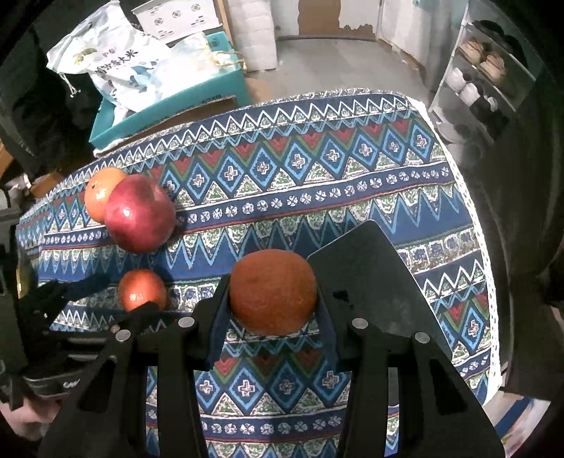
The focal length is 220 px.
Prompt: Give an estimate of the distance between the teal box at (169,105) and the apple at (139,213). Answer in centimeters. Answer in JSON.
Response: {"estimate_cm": 28.7}

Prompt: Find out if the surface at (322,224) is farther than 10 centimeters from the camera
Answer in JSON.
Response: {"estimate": true}

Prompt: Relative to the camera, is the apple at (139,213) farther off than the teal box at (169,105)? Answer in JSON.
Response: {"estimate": false}

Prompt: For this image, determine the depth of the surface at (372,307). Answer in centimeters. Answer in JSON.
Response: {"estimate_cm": 15.3}

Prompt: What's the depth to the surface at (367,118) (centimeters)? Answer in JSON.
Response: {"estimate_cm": 20.4}

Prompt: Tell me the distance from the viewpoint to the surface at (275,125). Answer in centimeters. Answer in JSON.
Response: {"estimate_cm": 21.3}

